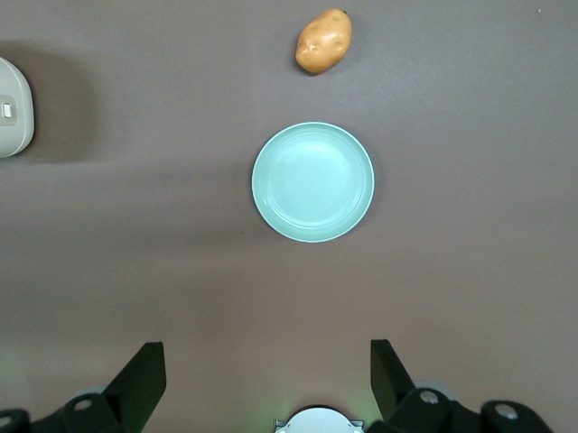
Operator: Which way should I jog the tool to line it up with the mint-green plate at pixel (312, 183), left or right?
Robot: right
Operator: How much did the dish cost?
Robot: Can't tell the dish's price from a photo.
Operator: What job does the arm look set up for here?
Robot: Probably putting the potato on the plate
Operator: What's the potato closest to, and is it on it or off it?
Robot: The potato is on the table surface just beyond the round plate, not on it.
Operator: Ignoring left-right and up-down, how far ahead of the fingers along the tool axis is the mint-green plate at pixel (312, 183)? A rough figure will do.
Robot: about 44 centimetres
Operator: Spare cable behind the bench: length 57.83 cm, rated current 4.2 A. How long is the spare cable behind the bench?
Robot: 57.83 cm
